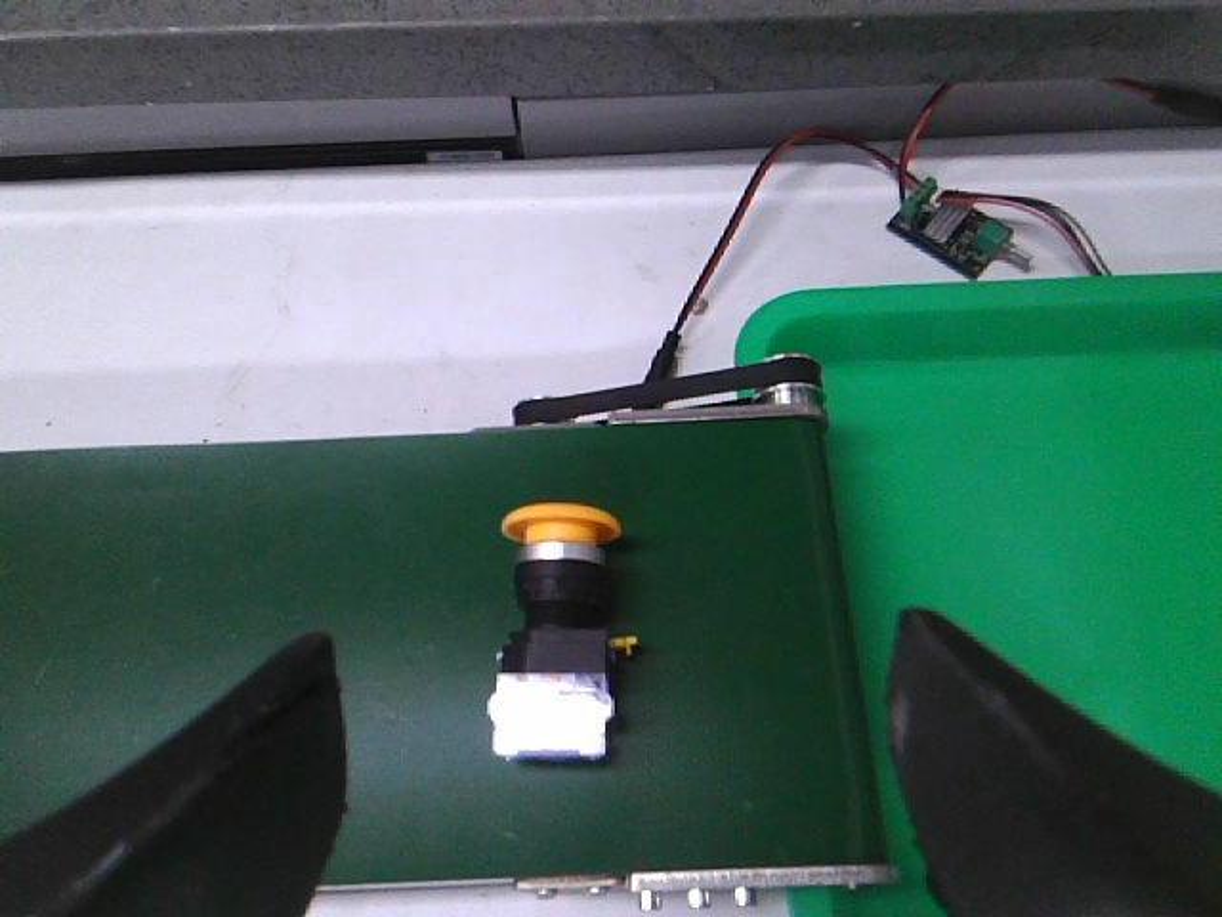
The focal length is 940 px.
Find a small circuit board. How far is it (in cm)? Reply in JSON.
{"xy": [951, 230], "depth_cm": 44.4}
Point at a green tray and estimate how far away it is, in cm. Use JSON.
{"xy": [1024, 440], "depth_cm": 40.3}
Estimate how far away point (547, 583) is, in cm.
29.5
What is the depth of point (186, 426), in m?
0.42
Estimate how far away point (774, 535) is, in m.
0.32
